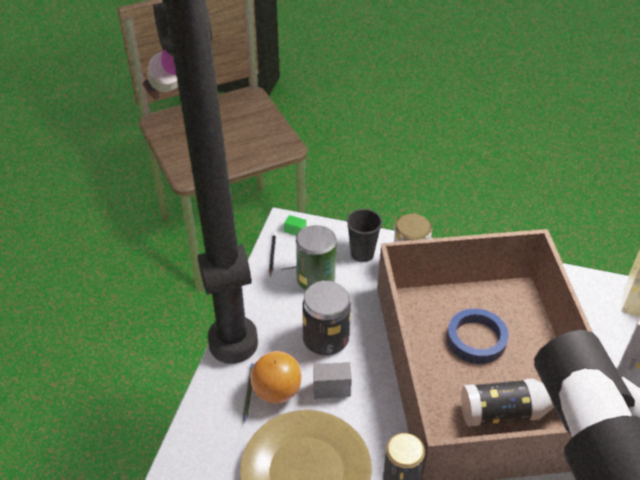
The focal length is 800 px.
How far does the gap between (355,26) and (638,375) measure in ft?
9.678

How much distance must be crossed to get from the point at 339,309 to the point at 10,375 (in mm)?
1541

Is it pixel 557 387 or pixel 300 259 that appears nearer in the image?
pixel 557 387

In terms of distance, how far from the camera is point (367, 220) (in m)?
1.513

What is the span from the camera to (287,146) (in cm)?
250.3

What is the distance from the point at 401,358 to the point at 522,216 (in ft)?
5.920

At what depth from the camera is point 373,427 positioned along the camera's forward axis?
127.1 centimetres

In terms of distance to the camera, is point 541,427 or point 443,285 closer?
point 541,427

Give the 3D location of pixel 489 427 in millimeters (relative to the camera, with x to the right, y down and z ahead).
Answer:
(269, 298, 1268)

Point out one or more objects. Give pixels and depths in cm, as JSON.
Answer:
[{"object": "block", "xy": [294, 224], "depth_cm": 155.6}, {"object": "pen", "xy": [247, 396], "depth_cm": 130.2}]

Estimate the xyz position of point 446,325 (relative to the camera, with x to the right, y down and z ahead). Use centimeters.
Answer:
(22.4, 15.1, 141.3)

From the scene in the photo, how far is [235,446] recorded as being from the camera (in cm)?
124.7

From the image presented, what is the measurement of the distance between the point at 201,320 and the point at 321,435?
1.403 metres

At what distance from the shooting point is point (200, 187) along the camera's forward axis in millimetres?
1123

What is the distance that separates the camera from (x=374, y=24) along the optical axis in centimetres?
390.3

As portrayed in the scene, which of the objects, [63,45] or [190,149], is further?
[63,45]

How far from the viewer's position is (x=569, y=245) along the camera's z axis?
284.3cm

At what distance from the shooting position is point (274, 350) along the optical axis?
137.8cm
